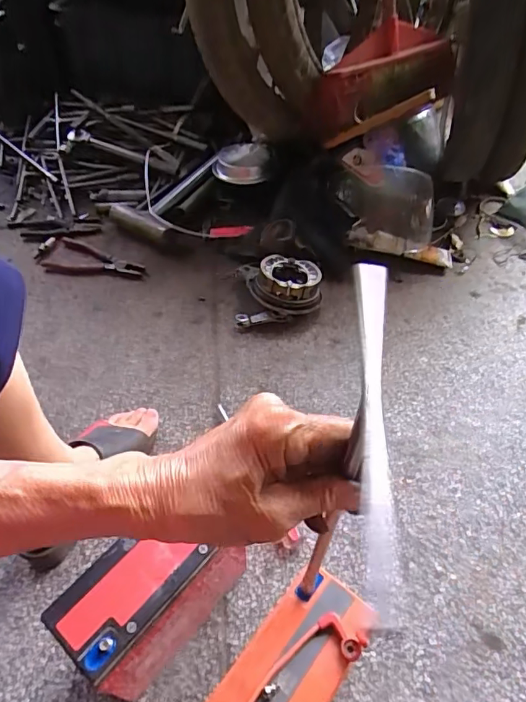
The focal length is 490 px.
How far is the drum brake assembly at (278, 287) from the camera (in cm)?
87.0
